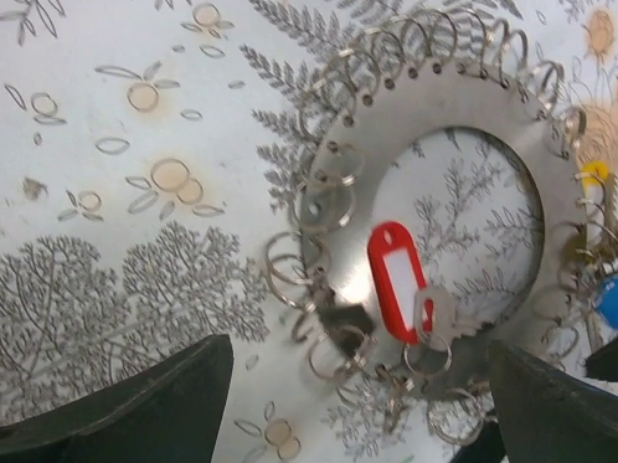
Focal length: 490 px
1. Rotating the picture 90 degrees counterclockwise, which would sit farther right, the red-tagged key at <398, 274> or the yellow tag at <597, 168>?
The red-tagged key.
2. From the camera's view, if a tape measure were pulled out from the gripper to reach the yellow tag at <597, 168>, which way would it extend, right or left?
Right.
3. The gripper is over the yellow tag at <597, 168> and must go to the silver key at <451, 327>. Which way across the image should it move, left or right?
Left.
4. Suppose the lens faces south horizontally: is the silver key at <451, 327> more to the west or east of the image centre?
West.
